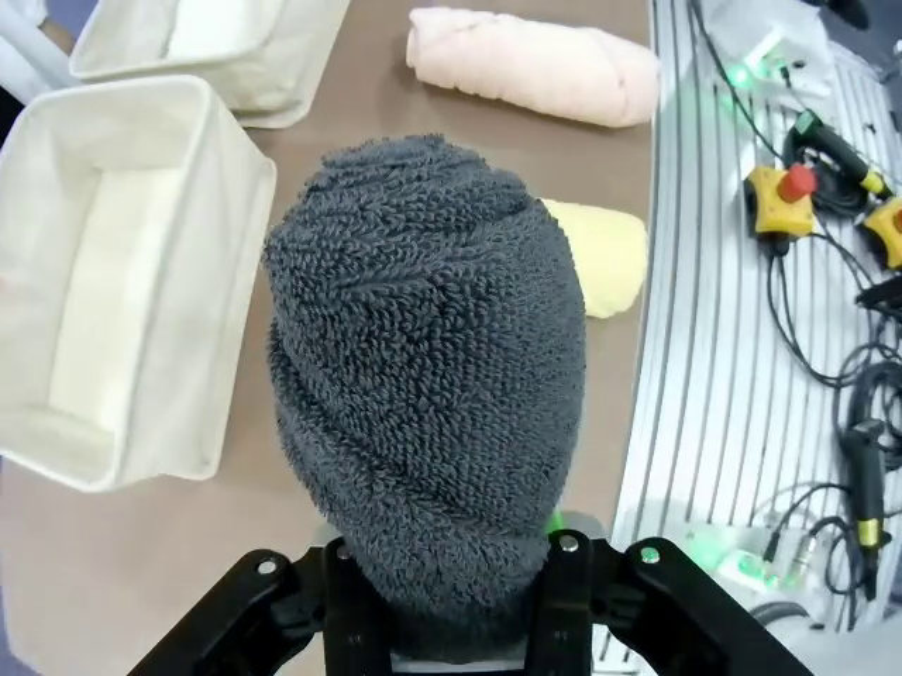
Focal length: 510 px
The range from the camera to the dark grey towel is 0.082 meters.
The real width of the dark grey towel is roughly 0.058 meters.
